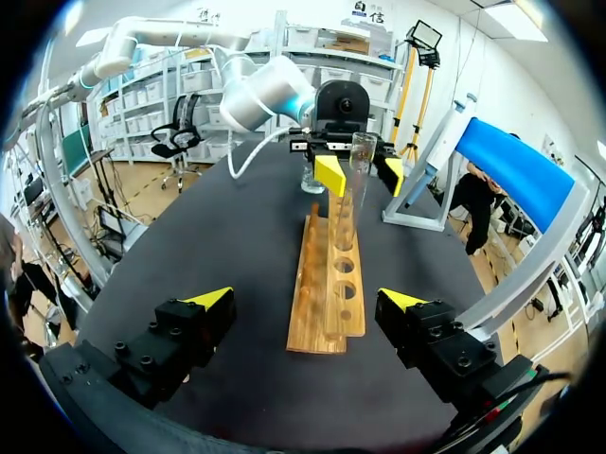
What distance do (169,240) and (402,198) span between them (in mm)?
458

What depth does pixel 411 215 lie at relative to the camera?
439mm

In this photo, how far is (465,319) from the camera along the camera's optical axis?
139 millimetres

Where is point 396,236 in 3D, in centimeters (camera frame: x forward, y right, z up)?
(37.1, 17.8, -3.2)

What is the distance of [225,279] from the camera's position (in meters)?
0.262

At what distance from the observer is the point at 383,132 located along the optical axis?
1994mm

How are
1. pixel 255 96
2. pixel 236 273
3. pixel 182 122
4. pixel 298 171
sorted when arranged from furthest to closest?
pixel 182 122 → pixel 298 171 → pixel 255 96 → pixel 236 273

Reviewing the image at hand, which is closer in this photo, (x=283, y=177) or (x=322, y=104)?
(x=322, y=104)

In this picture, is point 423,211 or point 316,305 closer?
point 316,305

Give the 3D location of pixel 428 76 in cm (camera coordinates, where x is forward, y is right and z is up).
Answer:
(125.7, 116.0, 138.4)

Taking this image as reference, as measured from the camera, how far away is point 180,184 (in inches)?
67.67

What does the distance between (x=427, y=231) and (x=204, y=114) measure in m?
2.336

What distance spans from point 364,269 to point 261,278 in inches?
6.23

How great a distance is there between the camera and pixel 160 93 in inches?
62.19

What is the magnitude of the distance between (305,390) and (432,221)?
426mm

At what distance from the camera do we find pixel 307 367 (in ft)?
0.589

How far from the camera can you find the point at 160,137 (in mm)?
1918

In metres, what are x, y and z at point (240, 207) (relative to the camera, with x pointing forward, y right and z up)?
(0.398, -0.138, 0.028)

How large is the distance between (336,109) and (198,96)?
188.8 cm

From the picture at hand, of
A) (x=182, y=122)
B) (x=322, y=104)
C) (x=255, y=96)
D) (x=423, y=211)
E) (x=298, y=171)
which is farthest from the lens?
(x=182, y=122)

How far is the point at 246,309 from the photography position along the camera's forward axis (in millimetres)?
231

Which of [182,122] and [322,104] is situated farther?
[182,122]

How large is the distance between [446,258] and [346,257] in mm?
276
